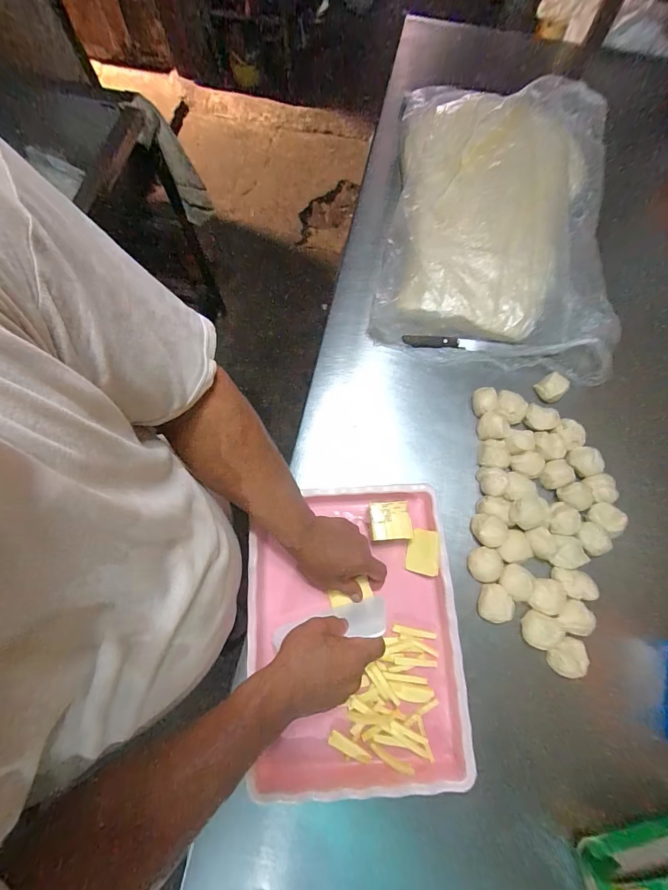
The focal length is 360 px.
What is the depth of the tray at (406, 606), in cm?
48.5
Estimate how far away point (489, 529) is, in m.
0.508
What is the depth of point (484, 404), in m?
0.569
